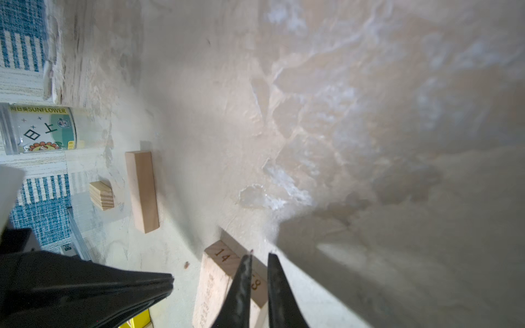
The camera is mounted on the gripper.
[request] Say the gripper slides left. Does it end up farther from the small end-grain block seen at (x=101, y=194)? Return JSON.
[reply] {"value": false}
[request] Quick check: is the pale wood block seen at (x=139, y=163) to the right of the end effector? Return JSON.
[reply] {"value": false}
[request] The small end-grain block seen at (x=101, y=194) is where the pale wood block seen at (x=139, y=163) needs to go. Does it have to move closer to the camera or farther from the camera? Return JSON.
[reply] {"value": "farther"}
